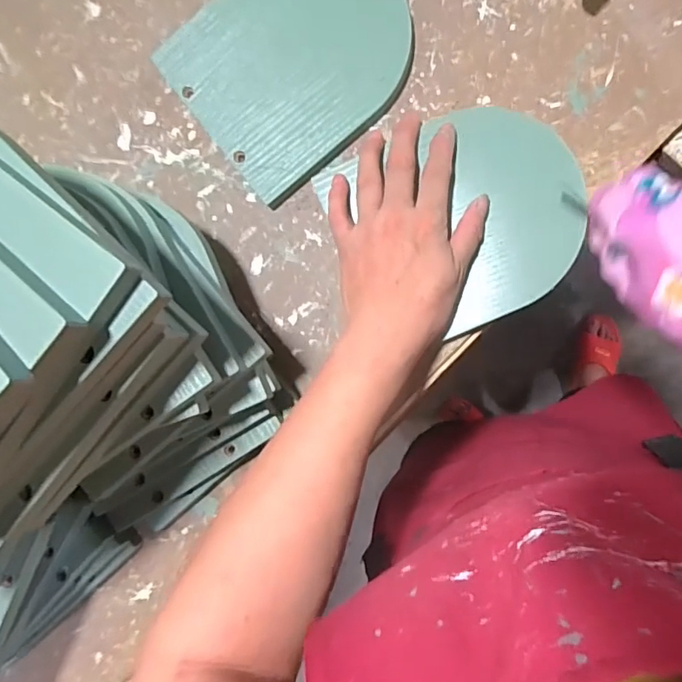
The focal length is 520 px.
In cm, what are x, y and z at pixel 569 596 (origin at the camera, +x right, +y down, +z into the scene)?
(7.2, 8.1, 15.3)

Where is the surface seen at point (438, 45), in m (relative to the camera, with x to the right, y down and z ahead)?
(0.073, -0.214, 0.376)

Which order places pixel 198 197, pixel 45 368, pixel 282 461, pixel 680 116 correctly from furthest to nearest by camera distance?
1. pixel 198 197
2. pixel 680 116
3. pixel 282 461
4. pixel 45 368

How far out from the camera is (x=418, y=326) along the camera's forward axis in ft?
1.05

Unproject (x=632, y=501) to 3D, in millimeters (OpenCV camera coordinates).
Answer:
(127, 70, 209)

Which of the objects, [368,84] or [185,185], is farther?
[185,185]

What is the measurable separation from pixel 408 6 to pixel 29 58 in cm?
30.0

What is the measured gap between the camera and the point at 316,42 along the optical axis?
384mm

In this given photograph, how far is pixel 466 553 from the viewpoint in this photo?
0.21 m

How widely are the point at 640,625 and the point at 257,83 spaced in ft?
1.30

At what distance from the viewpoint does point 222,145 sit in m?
0.41

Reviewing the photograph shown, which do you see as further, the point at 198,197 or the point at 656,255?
the point at 198,197

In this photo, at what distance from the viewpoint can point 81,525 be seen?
398 mm

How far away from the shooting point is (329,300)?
0.39m

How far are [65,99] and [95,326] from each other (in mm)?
304

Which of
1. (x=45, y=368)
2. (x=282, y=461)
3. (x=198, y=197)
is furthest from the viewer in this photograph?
(x=198, y=197)

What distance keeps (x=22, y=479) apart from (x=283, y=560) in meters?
0.13

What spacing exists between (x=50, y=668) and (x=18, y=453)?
12.11 inches

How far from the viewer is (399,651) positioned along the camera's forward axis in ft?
0.61

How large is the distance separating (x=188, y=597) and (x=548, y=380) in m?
1.07

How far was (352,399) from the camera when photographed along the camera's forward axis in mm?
310

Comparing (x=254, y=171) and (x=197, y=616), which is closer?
(x=197, y=616)

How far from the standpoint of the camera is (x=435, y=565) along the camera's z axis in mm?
211
